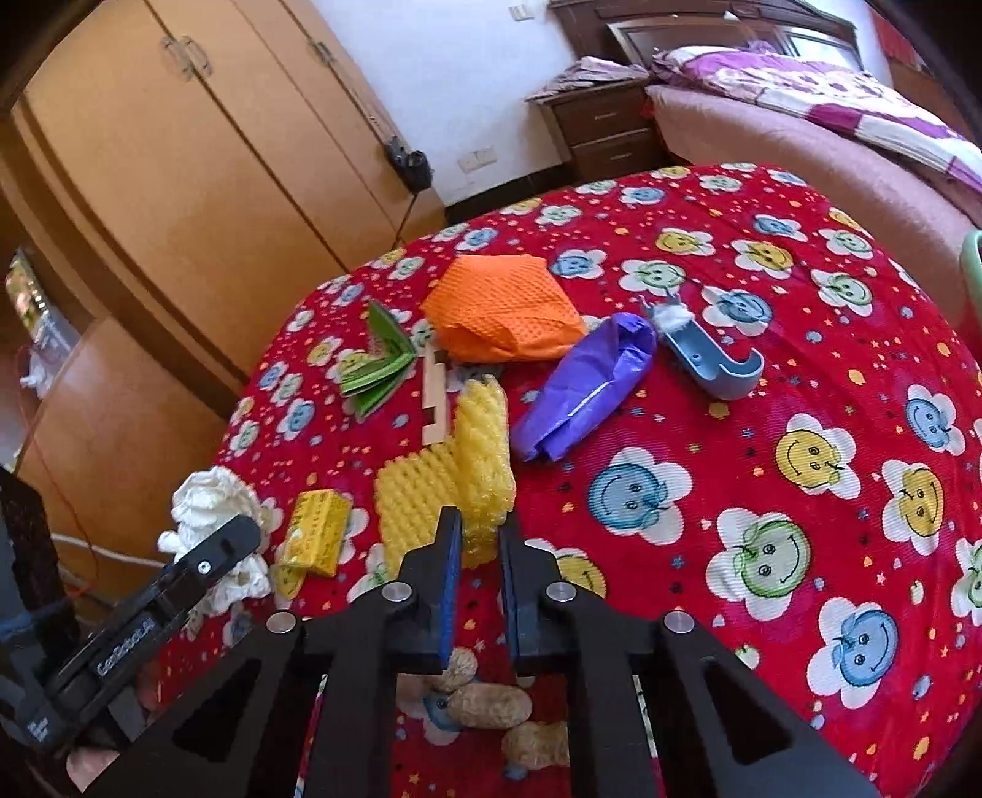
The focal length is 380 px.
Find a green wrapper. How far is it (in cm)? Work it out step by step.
Location: (374, 369)
Edges: (359, 420), (396, 320)
Span in the image = √((396 − 359)² + (420 − 320)²) = 107 px
True span ≈ 6.6 cm
Distance = focal length × true span / span in the image = 380 × 6.6 / 107 = 23.4 cm
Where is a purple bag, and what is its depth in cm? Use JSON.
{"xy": [582, 387], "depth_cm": 14.1}
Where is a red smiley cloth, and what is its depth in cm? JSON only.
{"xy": [767, 466], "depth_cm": 10.6}
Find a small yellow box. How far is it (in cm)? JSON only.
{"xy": [317, 531], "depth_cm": 16.1}
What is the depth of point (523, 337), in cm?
17.2
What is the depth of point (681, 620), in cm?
6.4
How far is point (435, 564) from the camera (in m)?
0.09
